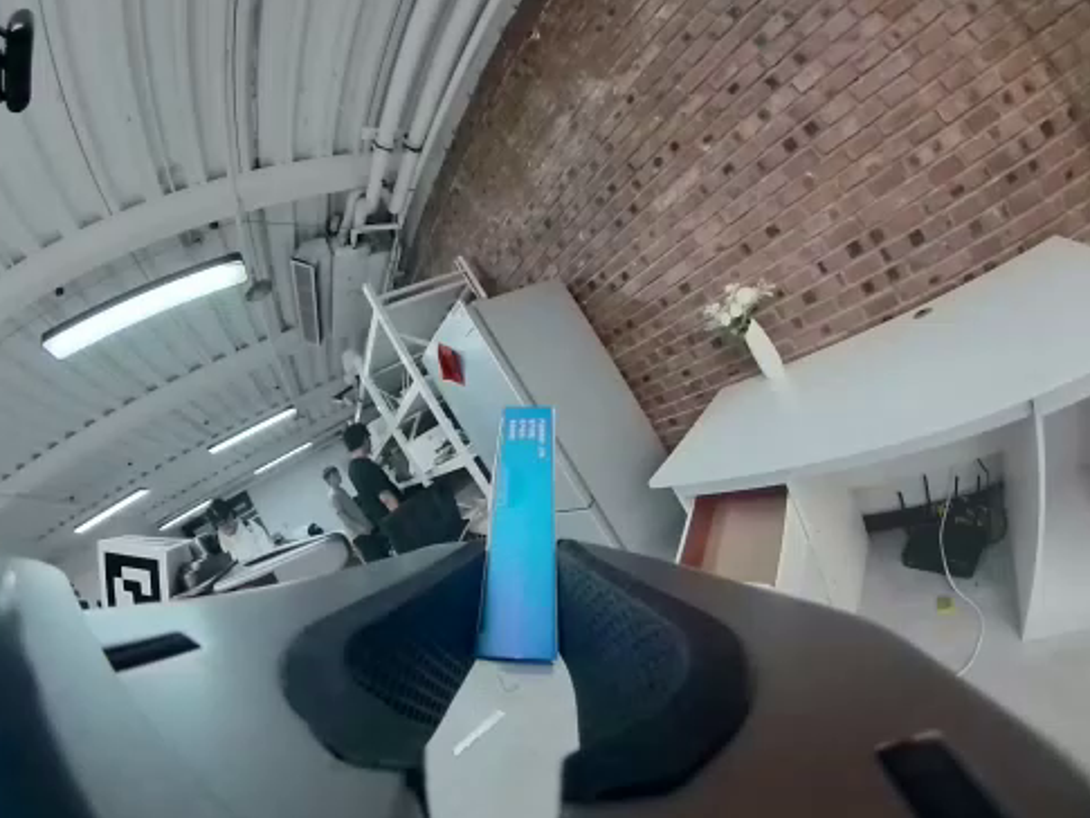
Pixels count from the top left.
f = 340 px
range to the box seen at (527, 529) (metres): 0.106
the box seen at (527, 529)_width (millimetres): 22
